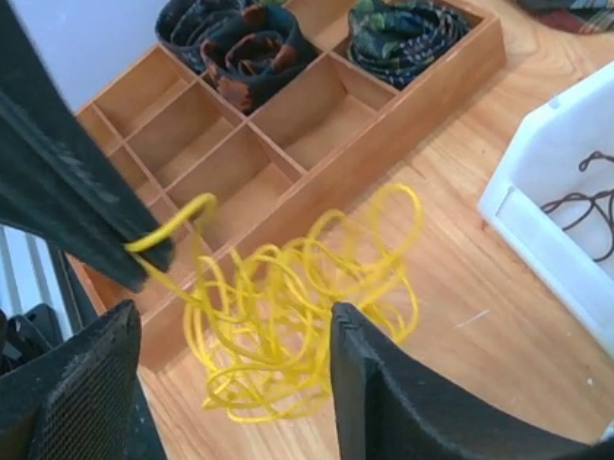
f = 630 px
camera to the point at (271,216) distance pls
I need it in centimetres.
42.3cm
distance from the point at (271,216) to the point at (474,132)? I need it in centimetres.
15.9cm
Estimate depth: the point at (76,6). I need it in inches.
22.8in
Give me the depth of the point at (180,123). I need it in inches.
21.3in
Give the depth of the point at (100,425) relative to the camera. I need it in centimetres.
10.4cm
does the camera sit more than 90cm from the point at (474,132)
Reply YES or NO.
NO
